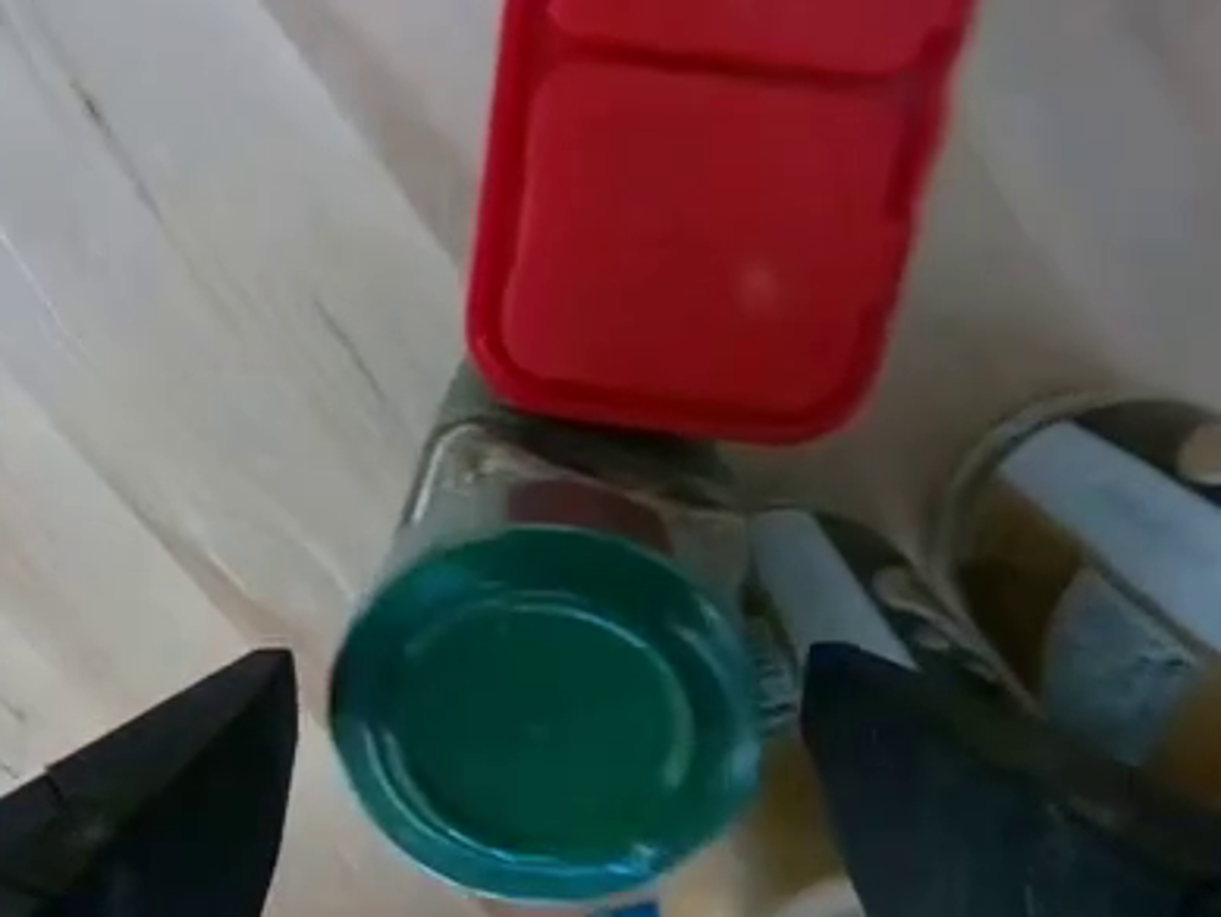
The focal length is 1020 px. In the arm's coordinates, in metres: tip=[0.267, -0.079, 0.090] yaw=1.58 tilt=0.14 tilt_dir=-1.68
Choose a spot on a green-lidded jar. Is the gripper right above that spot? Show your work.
Green-lidded jar: at (544, 717)
Going straight down, the gripper lands at: (559, 688)
Gap right in the picture ~ -0.001 m
Gap up in the picture ~ 0.003 m
Picture right, in the arm's axes = (cos(yaw), sin(yaw)) = (cos(1.58), sin(1.58)) = (-0.009, 1.000)
Picture up, in the arm's axes = (-sin(yaw), cos(yaw)) = (-1.000, -0.009)
Move = gap right * picture right + gap up * picture up = -0.001 * (-0.009, 1.000) + 0.003 * (-1.000, -0.009) = (-0.003, -0.001) m
Target = tip + move = (0.267, -0.079) + (-0.003, -0.001) = (0.264, -0.080) m
Length of the move = sqrt((-0.003)**2 + (-0.001)**2) = 0.003 m
Lined up (within 0.02 m)? 0.003 < 0.02, so yes
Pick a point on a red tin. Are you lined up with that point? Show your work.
Red tin: at (726, 171)
Going straight down, the gripper lands at: (559, 688)
Gap right in the picture ~ 0.015 m
Gap up in the picture ~ 0.052 m
Picture right, in the arm's axes = (cos(yaw), sin(yaw)) = (cos(1.58), sin(1.58)) = (-0.009, 1.000)
Picture up, in the arm's axes = (-sin(yaw), cos(yaw)) = (-1.000, -0.009)
Move = gap right * picture right + gap up * picture up = 0.015 * (-0.009, 1.000) + 0.052 * (-1.000, -0.009) = (-0.052, 0.015) m
Target = tip + move = (0.267, -0.079) + (-0.052, 0.015) = (0.215, -0.064) m
Length of the move = sqrt((-0.052)**2 + 0.015**2) = 0.054 m
Lined up (within 0.02 m)? 0.054 >= 0.02, so no
